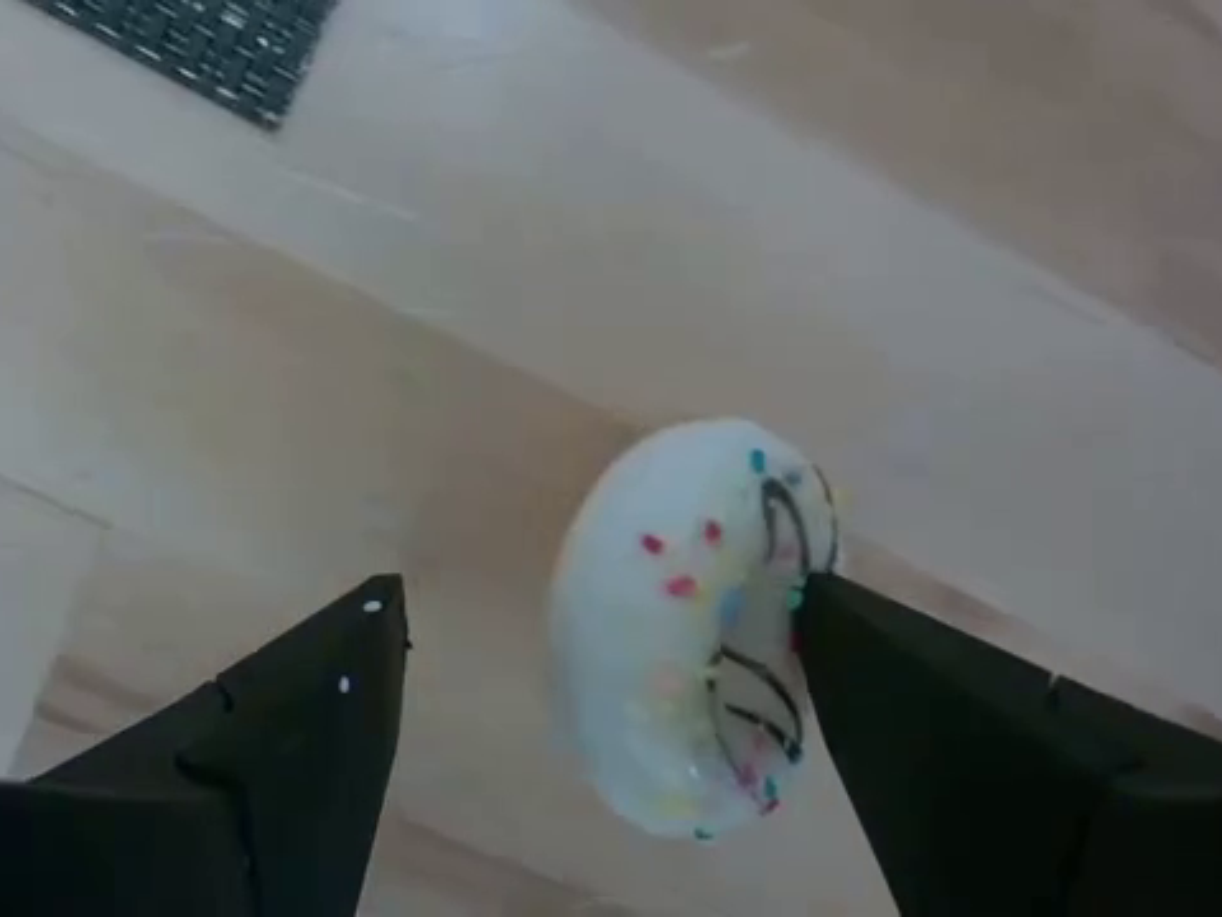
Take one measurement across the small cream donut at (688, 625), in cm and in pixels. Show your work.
Real size ≈ 5.7 cm
Edges: (654, 834), (718, 418)
Apparent size = √((718 − 654)² + (834 − 418)²) = 421 px
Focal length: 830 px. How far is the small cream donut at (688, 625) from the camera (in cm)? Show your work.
Distance from the camera = focal length × real size / apparent size = 830 × 5.7 / 421 = 11.2 cm
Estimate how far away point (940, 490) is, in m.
0.116
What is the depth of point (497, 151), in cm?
10.5
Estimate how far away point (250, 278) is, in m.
0.107
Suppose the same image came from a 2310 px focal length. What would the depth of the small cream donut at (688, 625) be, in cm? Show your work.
Distance from the camera = focal length × real size / apparent size = 2310 × 5.7 / 421 = 31.3 cm
